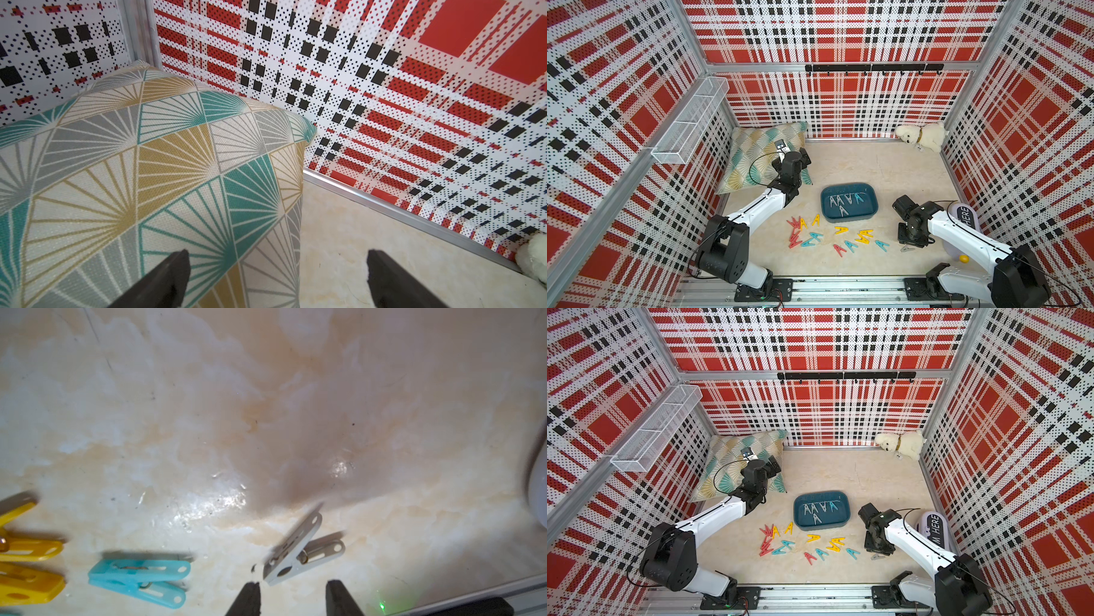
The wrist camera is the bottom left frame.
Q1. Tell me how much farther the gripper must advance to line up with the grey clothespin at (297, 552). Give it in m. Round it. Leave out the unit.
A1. 0.03

